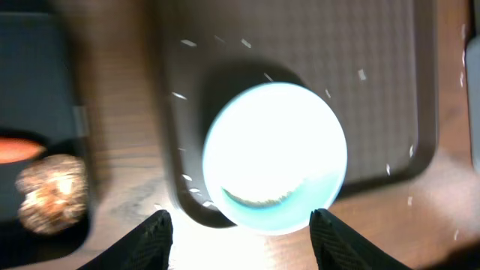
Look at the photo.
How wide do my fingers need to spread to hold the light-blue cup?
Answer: About 120 mm
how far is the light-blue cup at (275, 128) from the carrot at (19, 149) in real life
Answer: About 199 mm
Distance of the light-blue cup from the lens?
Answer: About 219 mm
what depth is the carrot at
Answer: About 177 mm
